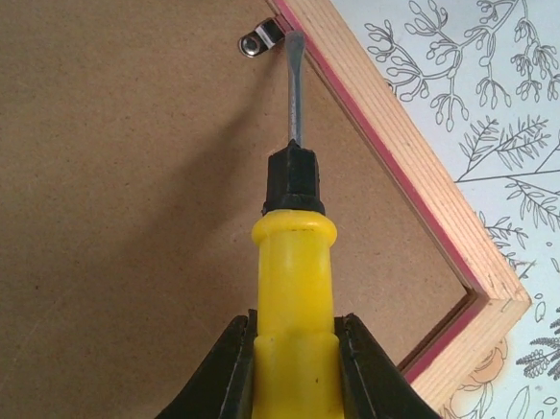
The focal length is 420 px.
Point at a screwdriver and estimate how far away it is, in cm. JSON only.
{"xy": [296, 371], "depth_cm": 7.1}
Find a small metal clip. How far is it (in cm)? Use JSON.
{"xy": [264, 37], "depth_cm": 13.8}
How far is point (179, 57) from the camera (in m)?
0.13
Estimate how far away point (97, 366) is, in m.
0.12
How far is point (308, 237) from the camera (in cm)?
8.6
